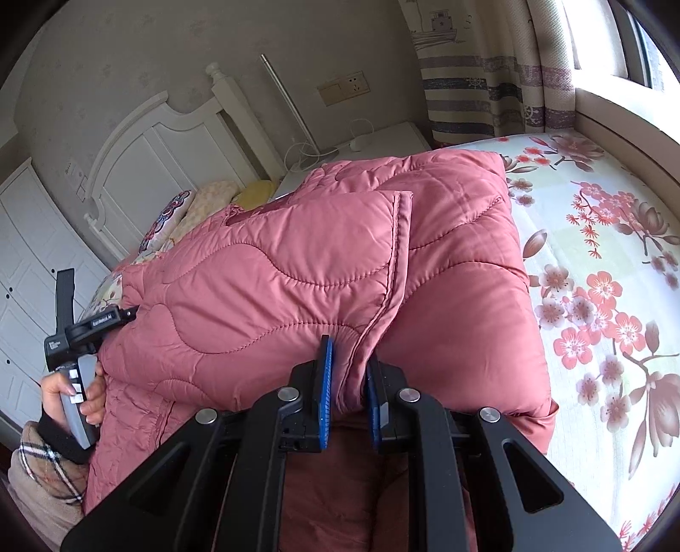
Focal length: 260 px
Looking through the camera, point (373, 493) is about 9.4 centimeters away.
Between point (497, 415) and point (368, 218), the object deeper in the scene is point (368, 218).
From where the picture was taken, point (254, 419) is about 6.4 centimeters away.
